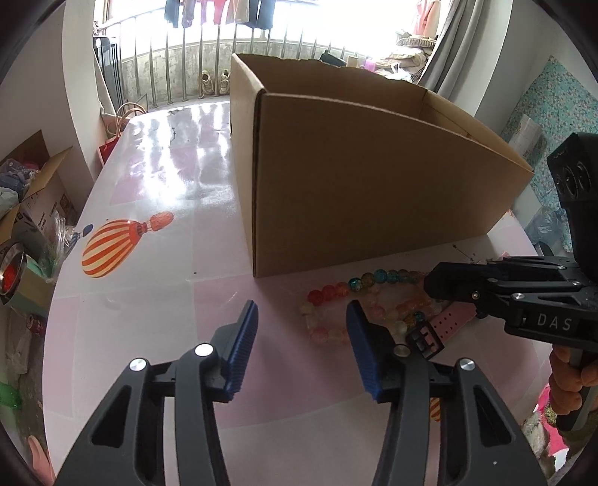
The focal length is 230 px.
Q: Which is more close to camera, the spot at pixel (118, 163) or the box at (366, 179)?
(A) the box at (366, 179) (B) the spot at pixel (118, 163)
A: (A)
